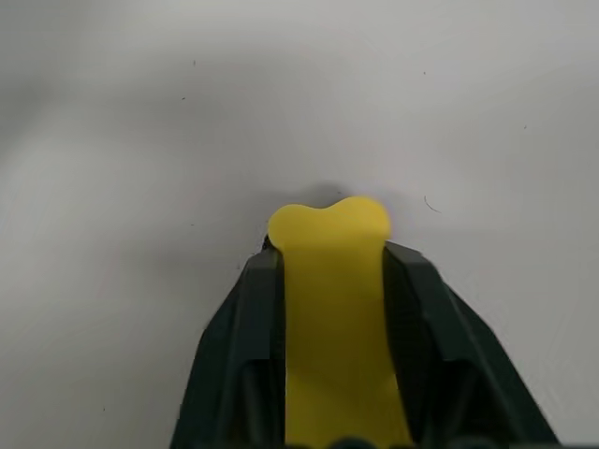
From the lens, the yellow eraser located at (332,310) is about 9 cm away.
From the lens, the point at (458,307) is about 7 cm away.
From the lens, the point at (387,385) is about 8 cm away.
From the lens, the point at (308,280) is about 9 cm away.
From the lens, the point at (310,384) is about 8 cm away.
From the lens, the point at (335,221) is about 9 cm away.
